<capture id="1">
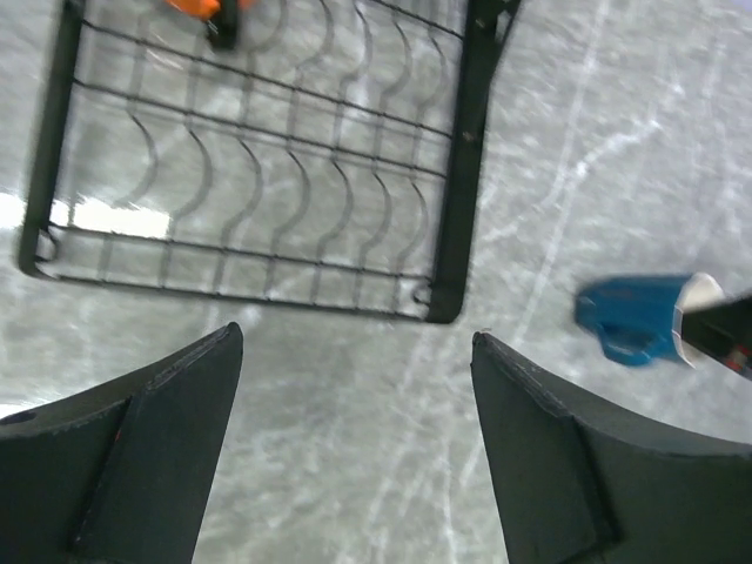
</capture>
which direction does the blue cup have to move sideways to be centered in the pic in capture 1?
left
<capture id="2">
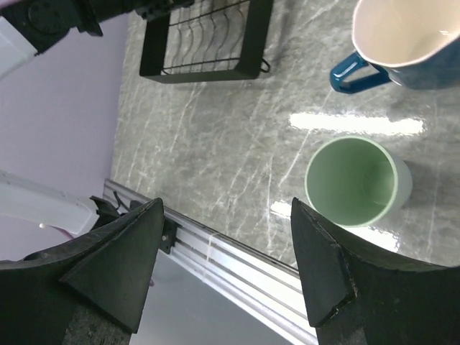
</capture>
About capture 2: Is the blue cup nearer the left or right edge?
right
